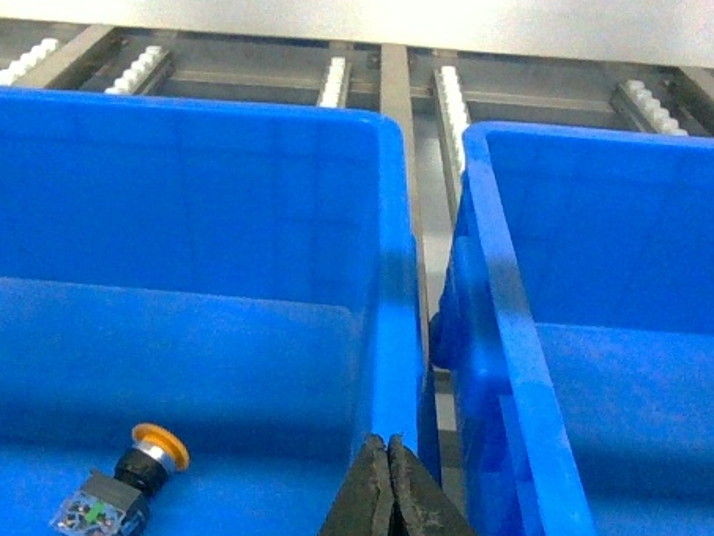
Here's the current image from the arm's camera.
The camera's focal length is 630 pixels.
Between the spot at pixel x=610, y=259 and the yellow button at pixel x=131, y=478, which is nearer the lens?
the yellow button at pixel x=131, y=478
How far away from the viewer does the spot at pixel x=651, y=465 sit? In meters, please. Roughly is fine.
0.42m
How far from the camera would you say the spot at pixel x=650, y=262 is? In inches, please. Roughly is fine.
19in
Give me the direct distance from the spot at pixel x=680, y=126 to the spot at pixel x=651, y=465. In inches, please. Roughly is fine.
26in
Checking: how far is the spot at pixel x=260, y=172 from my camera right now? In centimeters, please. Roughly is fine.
44cm
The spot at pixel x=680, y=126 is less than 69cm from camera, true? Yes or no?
no
